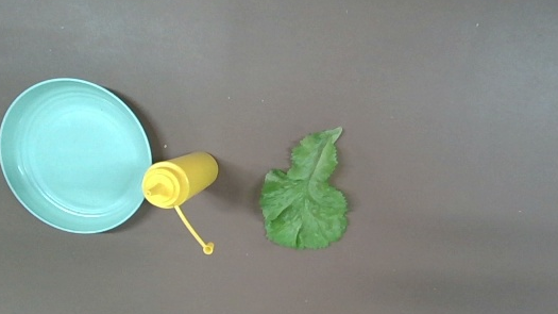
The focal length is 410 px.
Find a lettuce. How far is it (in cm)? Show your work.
Location: (305, 197)
Edge pixels: (298, 142), (307, 248)
Size in pixels = √((307 - 298)² + (248 - 142)²) = 106 px
True size ≈ 14.3 cm
Depth = focal length · true size / size in pixels = 410 · 14.3 / 106 = 55.3 cm
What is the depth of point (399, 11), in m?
0.49
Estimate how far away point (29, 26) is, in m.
0.51
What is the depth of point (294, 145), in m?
0.54
